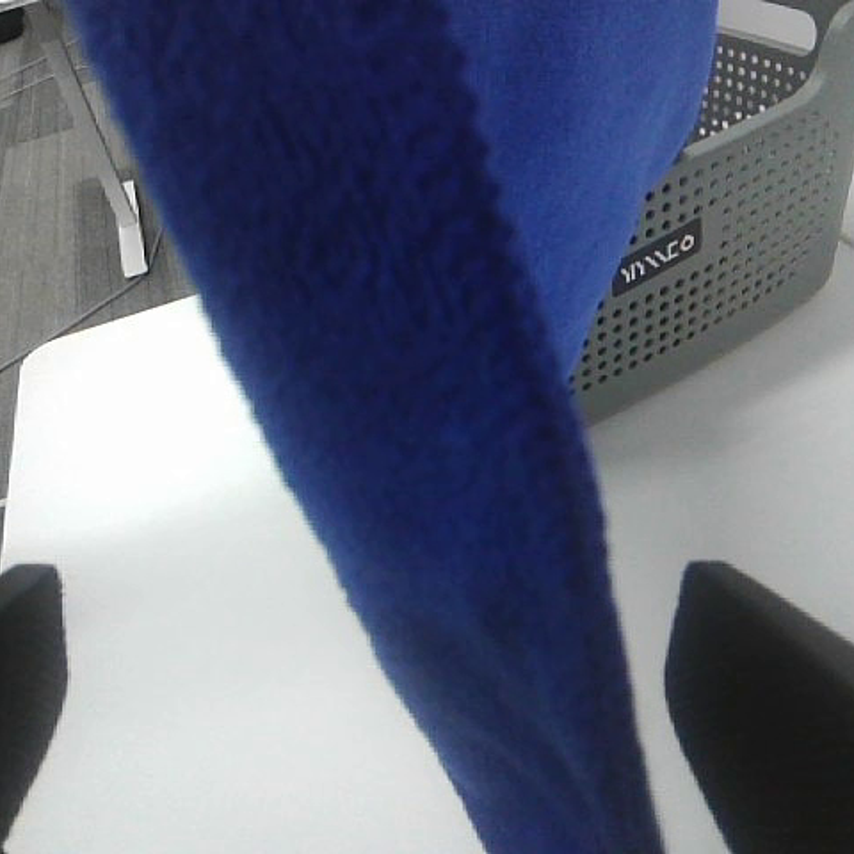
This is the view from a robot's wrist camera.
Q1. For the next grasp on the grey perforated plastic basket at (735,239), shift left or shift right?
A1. right

